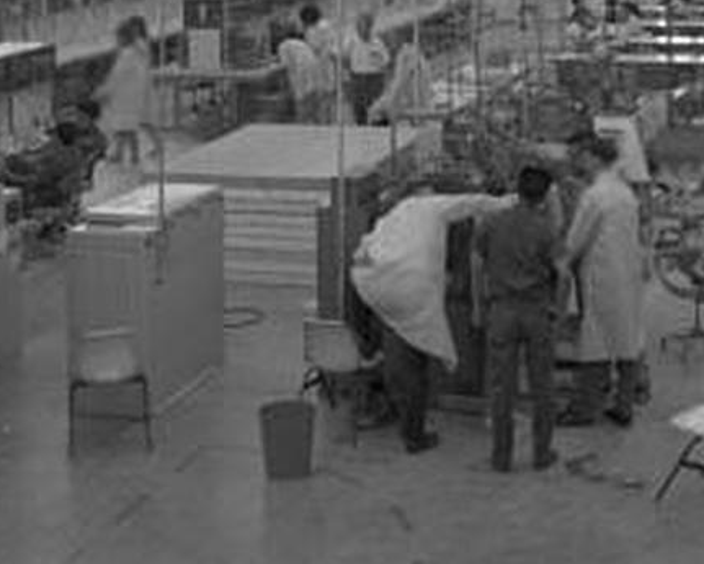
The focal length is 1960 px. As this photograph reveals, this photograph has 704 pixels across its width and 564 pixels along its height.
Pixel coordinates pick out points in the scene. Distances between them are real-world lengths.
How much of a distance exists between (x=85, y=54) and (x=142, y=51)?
3.92m

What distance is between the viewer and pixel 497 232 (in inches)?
363

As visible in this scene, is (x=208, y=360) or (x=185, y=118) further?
(x=185, y=118)

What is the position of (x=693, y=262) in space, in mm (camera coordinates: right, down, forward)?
(2034, -113, 11572)

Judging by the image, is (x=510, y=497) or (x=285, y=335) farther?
(x=285, y=335)

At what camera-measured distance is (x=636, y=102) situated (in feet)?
55.6

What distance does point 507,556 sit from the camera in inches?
326

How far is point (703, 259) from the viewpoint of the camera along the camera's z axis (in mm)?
11636

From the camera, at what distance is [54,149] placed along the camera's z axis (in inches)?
587

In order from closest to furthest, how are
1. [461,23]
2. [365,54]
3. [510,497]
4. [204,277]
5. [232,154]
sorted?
[510,497], [204,277], [232,154], [365,54], [461,23]

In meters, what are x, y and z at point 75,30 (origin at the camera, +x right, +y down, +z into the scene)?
(-2.98, -2.72, 21.28)

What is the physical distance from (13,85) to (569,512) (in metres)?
13.0

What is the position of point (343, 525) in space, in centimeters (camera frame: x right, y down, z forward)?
(-3, 106, 867)

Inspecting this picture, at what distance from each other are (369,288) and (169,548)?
1.85 meters

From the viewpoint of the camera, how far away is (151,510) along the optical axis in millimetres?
8959

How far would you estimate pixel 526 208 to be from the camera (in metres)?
9.15

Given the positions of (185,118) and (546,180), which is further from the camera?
(185,118)

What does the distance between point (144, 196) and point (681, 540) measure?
4.07 meters

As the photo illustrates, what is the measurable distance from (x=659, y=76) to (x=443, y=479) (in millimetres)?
10488

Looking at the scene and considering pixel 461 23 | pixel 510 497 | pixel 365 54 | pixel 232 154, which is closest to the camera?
pixel 510 497

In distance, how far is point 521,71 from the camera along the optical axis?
603 inches

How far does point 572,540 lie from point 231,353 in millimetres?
3764

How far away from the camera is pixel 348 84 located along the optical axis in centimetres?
1804
